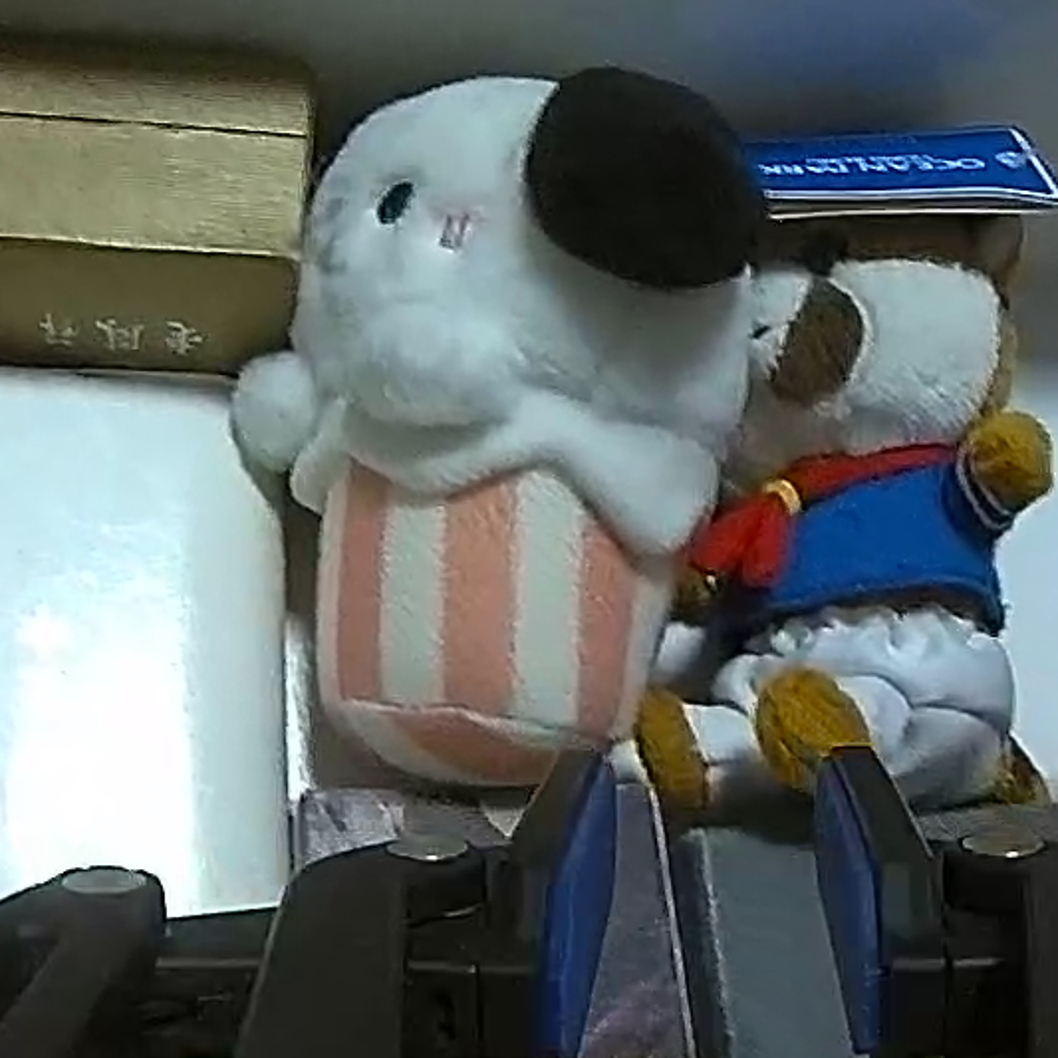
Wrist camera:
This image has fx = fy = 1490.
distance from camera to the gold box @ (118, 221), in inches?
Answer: 8.2 inches
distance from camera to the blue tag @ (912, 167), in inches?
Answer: 9.8 inches
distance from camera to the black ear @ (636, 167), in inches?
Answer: 8.0 inches
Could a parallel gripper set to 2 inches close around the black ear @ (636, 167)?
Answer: yes
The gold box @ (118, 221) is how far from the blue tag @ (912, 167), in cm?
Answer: 13.0 centimeters
